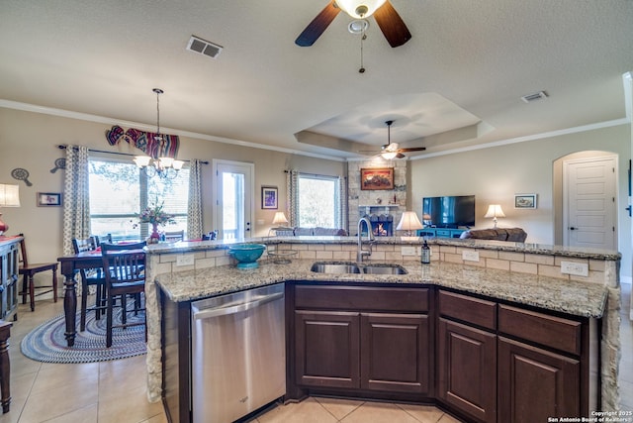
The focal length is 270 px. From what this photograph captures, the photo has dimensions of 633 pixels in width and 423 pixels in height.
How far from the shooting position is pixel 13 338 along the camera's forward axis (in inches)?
111

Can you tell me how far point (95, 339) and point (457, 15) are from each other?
4485mm

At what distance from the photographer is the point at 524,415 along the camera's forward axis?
140cm

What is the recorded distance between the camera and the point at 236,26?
89.4 inches

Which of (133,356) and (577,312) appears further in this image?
(133,356)

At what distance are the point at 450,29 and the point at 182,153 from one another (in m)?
4.66

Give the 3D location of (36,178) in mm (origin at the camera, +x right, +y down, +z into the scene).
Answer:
(-4085, -475, 3971)

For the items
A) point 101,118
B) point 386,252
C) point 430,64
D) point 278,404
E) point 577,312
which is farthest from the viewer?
point 101,118

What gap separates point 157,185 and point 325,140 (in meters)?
3.66

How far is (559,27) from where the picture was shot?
2293 mm

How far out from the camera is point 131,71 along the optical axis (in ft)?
9.77

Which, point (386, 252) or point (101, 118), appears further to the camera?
point (101, 118)

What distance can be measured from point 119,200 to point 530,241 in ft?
25.8

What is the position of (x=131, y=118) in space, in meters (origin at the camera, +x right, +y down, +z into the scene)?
(-3.01, -1.51, 4.43)

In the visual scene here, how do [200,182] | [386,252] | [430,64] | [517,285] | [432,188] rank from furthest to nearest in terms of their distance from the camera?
[432,188] > [200,182] > [430,64] > [386,252] > [517,285]

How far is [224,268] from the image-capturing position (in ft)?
6.93

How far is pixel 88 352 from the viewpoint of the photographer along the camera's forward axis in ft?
8.41

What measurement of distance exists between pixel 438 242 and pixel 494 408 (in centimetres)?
114

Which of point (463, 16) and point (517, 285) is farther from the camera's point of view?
point (463, 16)

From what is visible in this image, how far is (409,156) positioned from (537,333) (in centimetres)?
658

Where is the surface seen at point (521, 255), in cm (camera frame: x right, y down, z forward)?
(141, 30, 187)

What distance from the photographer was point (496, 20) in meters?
2.21

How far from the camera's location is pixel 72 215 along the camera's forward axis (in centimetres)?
412
